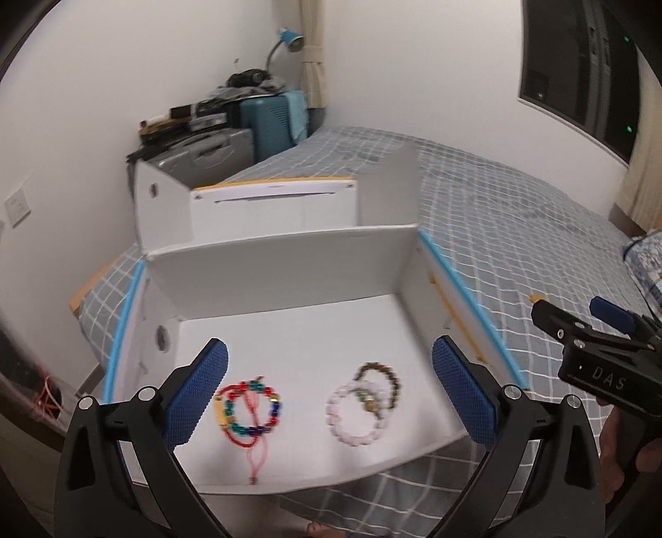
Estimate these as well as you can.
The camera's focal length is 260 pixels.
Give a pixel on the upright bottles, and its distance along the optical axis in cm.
No upright bottles in view, so I can't say.
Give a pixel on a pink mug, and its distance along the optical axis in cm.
I can't find the pink mug in this picture.
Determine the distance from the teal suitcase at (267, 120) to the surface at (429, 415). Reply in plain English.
I get 106.2cm.
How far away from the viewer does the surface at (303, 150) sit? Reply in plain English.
Looks like 96.1cm.
